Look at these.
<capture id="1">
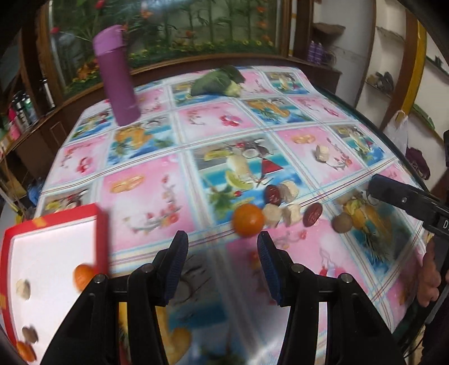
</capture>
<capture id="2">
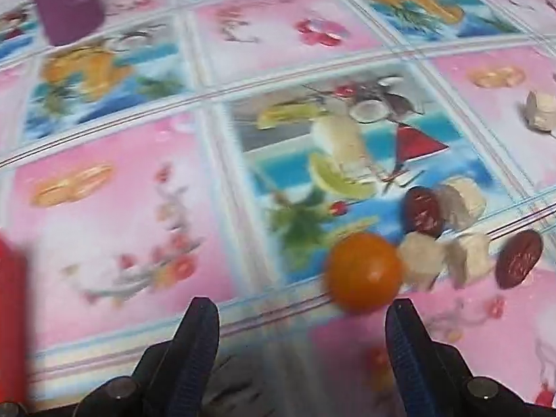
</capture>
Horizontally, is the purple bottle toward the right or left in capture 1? left
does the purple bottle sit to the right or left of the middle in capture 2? left
